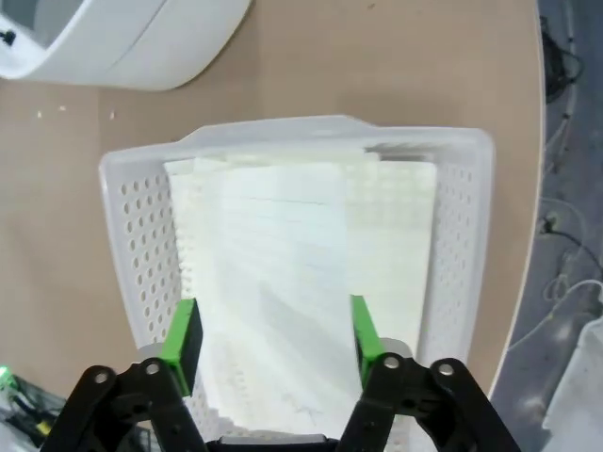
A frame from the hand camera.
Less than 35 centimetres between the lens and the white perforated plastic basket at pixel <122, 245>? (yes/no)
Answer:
yes
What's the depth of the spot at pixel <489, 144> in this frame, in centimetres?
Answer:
14.4 centimetres
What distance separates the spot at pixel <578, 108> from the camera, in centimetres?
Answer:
88.4 centimetres
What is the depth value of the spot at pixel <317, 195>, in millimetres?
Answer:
221 millimetres
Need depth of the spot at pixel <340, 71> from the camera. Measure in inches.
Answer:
8.3 inches
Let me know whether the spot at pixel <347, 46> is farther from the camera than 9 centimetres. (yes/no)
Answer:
yes
